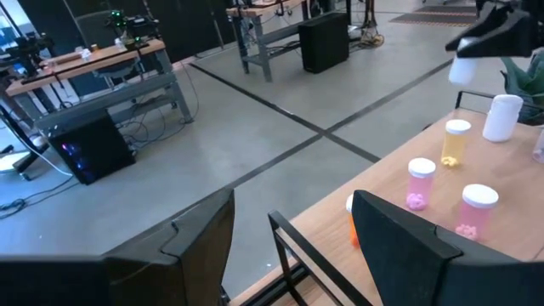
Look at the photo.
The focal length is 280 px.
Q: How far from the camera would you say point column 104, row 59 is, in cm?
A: roughly 222.7 cm
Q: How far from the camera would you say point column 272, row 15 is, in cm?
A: roughly 372.9 cm
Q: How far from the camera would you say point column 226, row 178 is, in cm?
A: roughly 209.9 cm
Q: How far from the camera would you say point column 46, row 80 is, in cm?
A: roughly 208.9 cm
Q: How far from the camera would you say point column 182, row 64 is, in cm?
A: roughly 479.8 cm
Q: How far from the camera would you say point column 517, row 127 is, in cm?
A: roughly 40.5 cm
